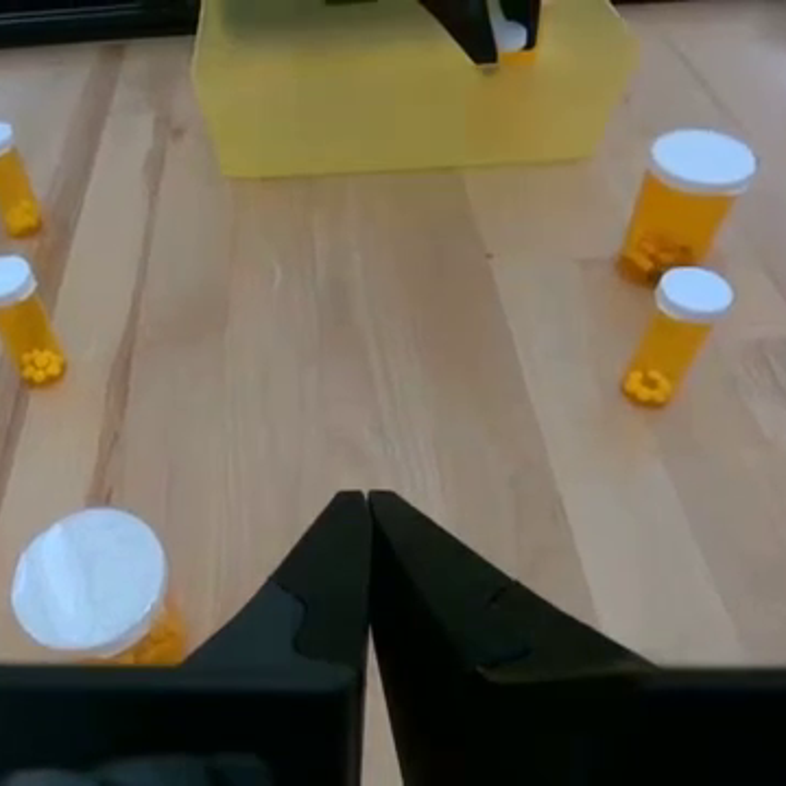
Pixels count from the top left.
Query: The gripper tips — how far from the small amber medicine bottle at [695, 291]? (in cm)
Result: roughly 23 centimetres
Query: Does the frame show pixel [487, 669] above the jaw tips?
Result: No.
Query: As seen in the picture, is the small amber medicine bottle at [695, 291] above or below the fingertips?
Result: The small amber medicine bottle at [695, 291] appears above the fingertips in the picture.
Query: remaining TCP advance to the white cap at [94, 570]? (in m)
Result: It's 0.08 metres.
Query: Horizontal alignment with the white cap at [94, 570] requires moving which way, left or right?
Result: Easy: left.
